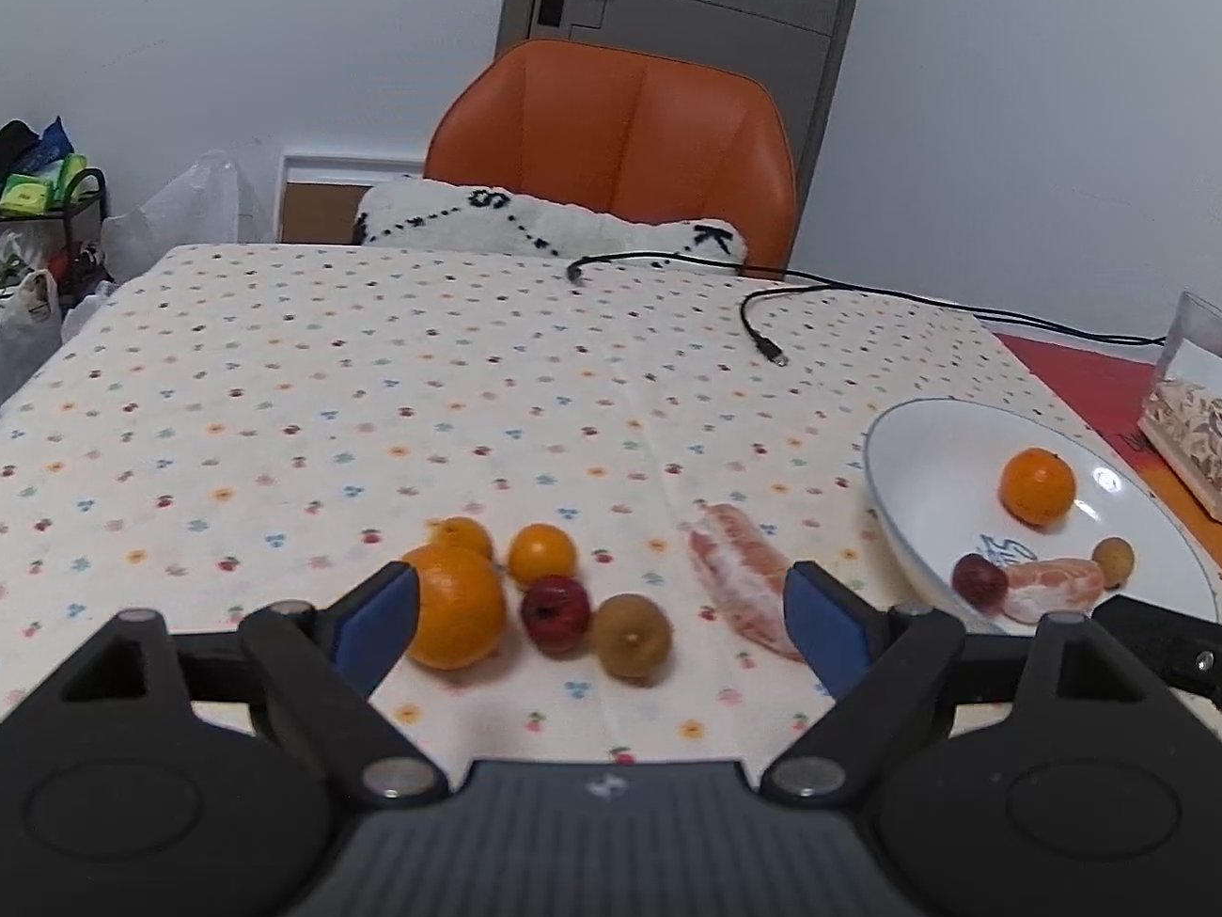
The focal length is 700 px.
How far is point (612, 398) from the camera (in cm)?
37.1
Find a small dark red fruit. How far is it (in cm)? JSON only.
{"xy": [553, 611], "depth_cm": 21.8}
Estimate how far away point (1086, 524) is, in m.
0.321
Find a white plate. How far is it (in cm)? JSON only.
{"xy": [933, 454], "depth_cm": 33.9}
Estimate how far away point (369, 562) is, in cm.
24.1
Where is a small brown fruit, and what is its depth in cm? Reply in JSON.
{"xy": [631, 629], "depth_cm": 20.9}
